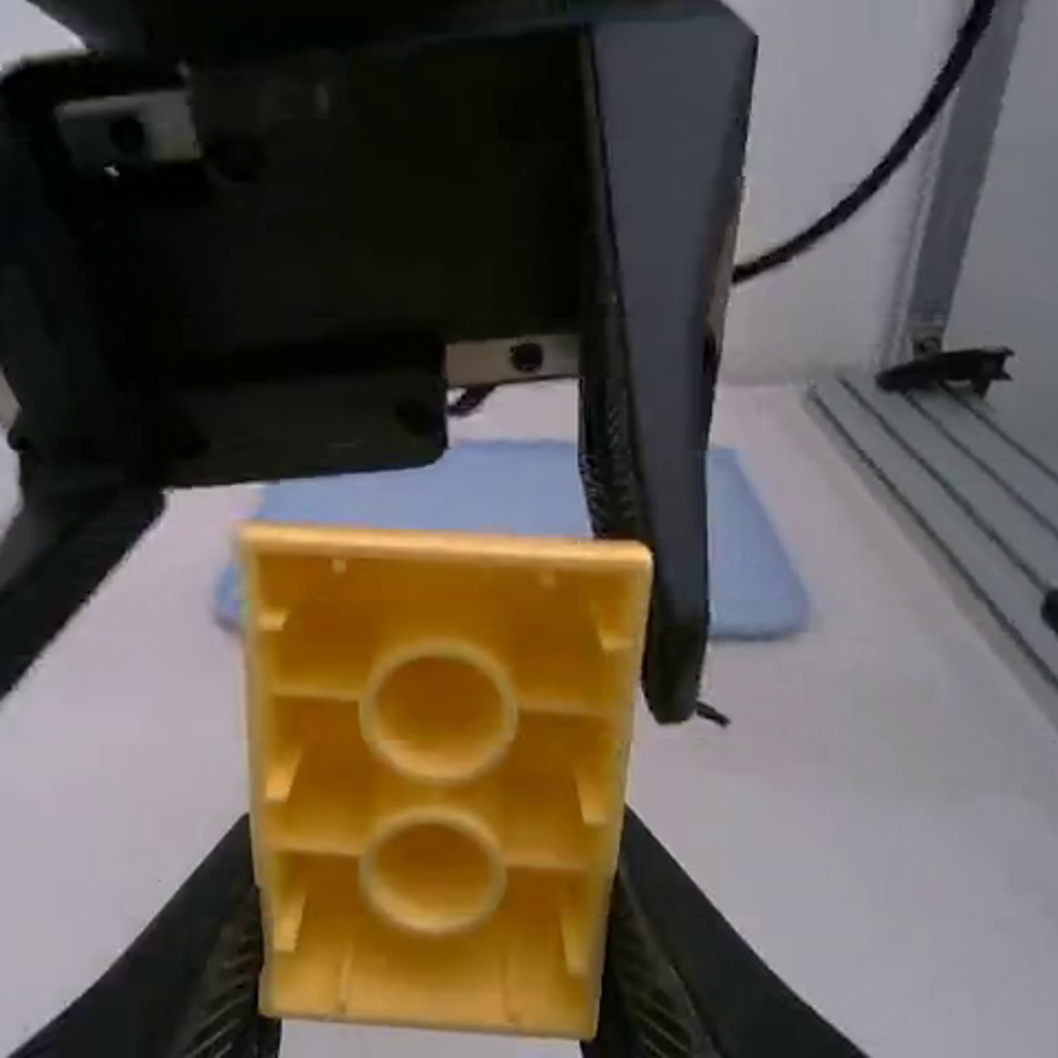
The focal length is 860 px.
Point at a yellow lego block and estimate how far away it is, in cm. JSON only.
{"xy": [439, 799], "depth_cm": 7.6}
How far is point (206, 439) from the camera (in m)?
0.150
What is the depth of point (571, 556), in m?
0.069
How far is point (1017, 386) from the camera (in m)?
0.854
